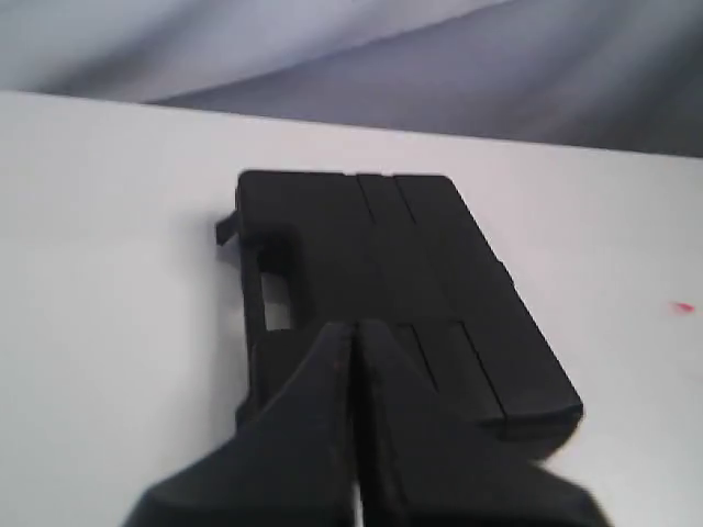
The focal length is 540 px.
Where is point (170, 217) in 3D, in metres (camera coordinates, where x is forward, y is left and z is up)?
(0.533, 0.176, 0.021)

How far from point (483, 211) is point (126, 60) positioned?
548 mm

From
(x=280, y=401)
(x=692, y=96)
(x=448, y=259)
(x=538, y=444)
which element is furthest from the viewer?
(x=692, y=96)

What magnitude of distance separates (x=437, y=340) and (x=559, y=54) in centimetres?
71.5

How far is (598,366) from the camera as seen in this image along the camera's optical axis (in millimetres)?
479

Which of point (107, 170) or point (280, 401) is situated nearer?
point (280, 401)

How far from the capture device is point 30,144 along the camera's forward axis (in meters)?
0.586

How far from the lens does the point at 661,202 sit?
72.0cm

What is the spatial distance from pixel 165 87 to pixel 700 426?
2.561 feet

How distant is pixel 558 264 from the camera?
1.917ft

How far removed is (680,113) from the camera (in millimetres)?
1027

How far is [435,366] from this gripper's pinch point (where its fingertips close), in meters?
0.245

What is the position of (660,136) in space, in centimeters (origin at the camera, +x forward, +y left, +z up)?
(106.0, -60.3, 19.9)

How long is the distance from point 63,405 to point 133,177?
0.271 meters

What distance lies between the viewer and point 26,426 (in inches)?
14.00

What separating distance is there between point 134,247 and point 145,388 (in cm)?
15.3

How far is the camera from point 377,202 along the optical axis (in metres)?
0.480

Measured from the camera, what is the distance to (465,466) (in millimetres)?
63

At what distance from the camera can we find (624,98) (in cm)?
98.5

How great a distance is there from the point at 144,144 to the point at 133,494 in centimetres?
40.3

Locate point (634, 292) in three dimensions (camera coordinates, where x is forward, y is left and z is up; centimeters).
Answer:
(56.6, -29.5, -5.5)

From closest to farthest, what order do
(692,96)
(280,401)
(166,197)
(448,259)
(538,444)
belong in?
(280,401) → (538,444) → (448,259) → (166,197) → (692,96)

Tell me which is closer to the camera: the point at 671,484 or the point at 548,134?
the point at 671,484

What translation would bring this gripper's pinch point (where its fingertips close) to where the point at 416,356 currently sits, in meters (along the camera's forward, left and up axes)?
(0.237, -0.043, -0.045)

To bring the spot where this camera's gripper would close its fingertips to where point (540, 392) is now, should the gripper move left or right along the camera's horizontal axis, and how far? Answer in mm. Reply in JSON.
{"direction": "right", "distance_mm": 122}

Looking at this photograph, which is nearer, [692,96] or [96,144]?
[96,144]

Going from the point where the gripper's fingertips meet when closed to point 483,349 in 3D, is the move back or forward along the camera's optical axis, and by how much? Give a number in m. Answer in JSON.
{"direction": "forward", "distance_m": 0.250}
